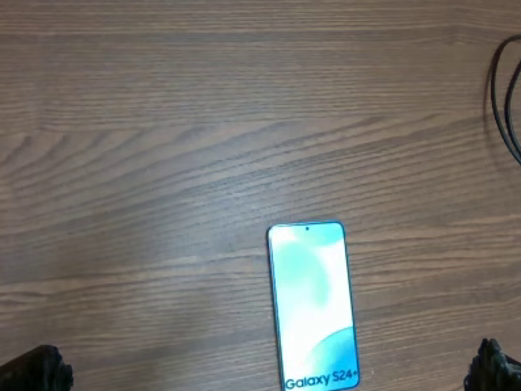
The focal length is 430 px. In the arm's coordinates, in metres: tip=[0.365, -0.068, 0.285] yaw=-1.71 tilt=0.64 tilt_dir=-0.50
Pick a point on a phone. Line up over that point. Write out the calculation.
Phone: pixel (309, 263)
Where the gripper would land: (186, 300)
Error right in the image ≈ 0.110 m
Error up in the image ≈ 0.035 m
Image right, in the arm's axes = (cos(yaw), sin(yaw)) = (cos(-1.71), sin(-1.71)) = (-0.139, -0.990)
Image up, in the arm's axes = (-sin(yaw), cos(yaw)) = (0.990, -0.139)
Move = error right · image right + error up · image up = 0.110 · (-0.139, -0.990) + 0.035 · (0.990, -0.139) = (0.019, -0.114) m
Goal = tip + move = (0.365, -0.068) + (0.019, -0.114) = (0.384, -0.182) m
Distance to move = √(0.019² + (-0.114)²) = 0.116 m
Lined up before the move (within 0.02 m)? 0.116 ≥ 0.02, so no
